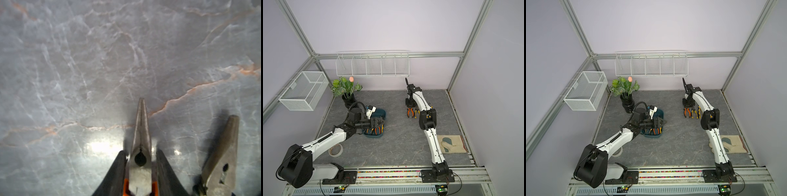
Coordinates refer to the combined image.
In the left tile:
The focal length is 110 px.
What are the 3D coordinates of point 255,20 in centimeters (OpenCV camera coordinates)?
(7.5, -4.4, 5.8)

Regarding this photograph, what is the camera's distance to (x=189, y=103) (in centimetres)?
7.9

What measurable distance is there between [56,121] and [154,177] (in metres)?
0.101

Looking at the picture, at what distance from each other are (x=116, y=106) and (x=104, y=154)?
0.048 meters

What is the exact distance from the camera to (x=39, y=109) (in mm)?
103

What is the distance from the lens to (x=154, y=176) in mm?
102

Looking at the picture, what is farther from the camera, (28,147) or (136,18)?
(28,147)

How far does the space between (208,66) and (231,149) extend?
5.7 centimetres

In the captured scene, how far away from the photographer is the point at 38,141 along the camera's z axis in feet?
0.374

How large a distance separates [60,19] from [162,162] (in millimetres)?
117

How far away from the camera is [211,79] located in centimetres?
7.2

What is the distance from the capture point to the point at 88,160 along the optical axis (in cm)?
11.1

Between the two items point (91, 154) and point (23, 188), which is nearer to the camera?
point (91, 154)

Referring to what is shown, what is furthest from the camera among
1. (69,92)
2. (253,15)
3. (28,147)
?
(28,147)

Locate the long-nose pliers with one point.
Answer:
(140, 129)

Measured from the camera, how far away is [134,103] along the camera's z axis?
8.6 centimetres

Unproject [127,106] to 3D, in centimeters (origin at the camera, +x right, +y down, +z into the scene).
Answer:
(-0.2, 0.6, 8.8)

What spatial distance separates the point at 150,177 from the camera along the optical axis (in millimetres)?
83
